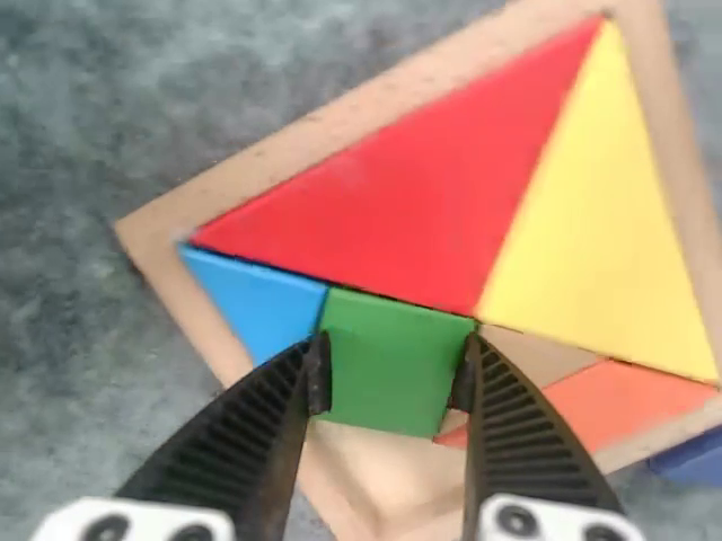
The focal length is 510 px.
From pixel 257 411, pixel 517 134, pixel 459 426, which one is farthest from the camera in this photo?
pixel 459 426

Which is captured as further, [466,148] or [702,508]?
[702,508]

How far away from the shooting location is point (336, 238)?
0.419 feet

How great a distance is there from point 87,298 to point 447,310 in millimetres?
93

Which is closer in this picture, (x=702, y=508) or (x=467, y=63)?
(x=467, y=63)

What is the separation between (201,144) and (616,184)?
102mm

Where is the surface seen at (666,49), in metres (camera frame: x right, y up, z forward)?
(0.073, 0.051, 0.120)

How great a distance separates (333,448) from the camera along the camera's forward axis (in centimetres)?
15.0

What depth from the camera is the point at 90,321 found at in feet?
0.44

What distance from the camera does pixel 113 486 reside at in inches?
5.98

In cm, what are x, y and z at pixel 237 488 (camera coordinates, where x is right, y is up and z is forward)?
(-1.9, -3.6, 8.2)

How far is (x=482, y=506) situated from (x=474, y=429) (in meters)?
0.02

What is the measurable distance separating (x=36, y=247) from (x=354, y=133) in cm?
8.4

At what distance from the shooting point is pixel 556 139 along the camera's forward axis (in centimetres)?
12.2

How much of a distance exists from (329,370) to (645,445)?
9.7cm

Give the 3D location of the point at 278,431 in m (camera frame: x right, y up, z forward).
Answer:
(-0.014, -0.031, 0.095)

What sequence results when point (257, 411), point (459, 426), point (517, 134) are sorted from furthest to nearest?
1. point (459, 426)
2. point (517, 134)
3. point (257, 411)

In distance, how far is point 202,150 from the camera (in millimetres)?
124

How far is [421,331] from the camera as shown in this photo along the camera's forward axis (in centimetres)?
13.4

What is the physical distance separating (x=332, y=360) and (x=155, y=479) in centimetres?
6.1

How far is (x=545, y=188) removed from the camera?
0.412 ft

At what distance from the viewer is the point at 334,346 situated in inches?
5.33
